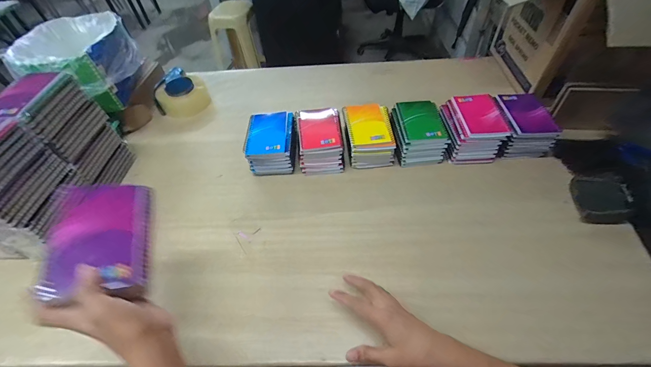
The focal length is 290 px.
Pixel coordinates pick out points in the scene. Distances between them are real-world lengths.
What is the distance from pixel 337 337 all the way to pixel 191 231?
33.8cm

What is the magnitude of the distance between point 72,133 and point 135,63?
317mm

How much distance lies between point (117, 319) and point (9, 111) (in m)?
0.461

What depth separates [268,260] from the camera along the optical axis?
0.522 metres

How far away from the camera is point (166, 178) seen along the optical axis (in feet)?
2.218

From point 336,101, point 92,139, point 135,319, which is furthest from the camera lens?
point 336,101

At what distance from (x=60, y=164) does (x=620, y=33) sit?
1.044m

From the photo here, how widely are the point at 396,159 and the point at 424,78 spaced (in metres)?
0.498

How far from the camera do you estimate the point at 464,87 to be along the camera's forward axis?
3.218 ft

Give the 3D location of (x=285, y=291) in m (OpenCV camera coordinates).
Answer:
(-0.066, 0.179, 0.486)

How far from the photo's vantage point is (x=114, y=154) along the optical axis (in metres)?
0.674

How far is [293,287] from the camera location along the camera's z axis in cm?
48.9

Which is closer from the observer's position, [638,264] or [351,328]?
[351,328]

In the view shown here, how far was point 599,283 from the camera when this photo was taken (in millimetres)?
476

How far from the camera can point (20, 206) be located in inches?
18.44

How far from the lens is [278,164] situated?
0.632 metres

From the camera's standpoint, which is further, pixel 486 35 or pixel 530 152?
pixel 486 35

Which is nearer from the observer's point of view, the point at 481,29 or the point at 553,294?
the point at 553,294

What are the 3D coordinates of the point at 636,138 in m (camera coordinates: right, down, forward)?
(0.683, -0.098, 0.644)

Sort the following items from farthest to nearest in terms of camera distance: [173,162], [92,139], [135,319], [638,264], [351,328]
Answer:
[173,162]
[92,139]
[638,264]
[351,328]
[135,319]

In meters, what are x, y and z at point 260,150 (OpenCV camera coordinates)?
(-0.136, -0.069, 0.610)

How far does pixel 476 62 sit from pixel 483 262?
0.726m

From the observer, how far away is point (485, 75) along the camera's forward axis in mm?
911
